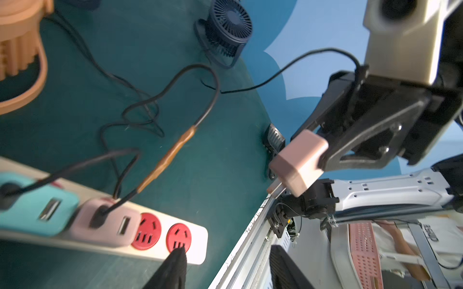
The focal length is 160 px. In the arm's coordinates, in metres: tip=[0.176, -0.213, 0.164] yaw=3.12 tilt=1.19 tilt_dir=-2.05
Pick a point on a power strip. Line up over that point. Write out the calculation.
Power strip: pixel (158, 252)
Going straight down, the gripper lands at: (141, 249)
Gap right in the picture ≈ 0.020 m
Gap up in the picture ≈ -0.003 m
Picture right, in the arm's axes = (cos(yaw), sin(yaw)) = (cos(3.12), sin(3.12)) = (-1.000, 0.022)
Picture up, in the arm's axes = (-sin(yaw), cos(yaw)) = (-0.022, -1.000)
Move = gap right × picture right + gap up × picture up = 0.020 × (-1.000, 0.022) + (-0.003) × (-0.022, -1.000) = (-0.020, 0.003) m
New position = tip + move = (0.176, -0.213) + (-0.020, 0.003) = (0.156, -0.210) m
Distance to move = √((-0.020)² + 0.003²) = 0.02022 m
Lined up before the move (within 0.02 m)? 0.02022 ≥ 0.02, so no
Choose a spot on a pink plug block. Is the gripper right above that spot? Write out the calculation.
Pink plug block: pixel (295, 164)
Going straight down, the gripper lands at: (141, 249)
Gap right in the picture ≈ 0.035 m
Gap up in the picture ≈ 0.051 m
Picture right, in the arm's axes = (cos(yaw), sin(yaw)) = (cos(3.12), sin(3.12)) = (-1.000, 0.022)
Picture up, in the arm's axes = (-sin(yaw), cos(yaw)) = (-0.022, -1.000)
Move = gap right × picture right + gap up × picture up = 0.035 × (-1.000, 0.022) + 0.051 × (-0.022, -1.000) = (-0.036, -0.050) m
New position = tip + move = (0.176, -0.213) + (-0.036, -0.050) = (0.140, -0.263) m
Distance to move = √((-0.036)² + (-0.050)²) = 0.062 m
Lined up (within 0.02 m)? 0.062 ≥ 0.02, so no
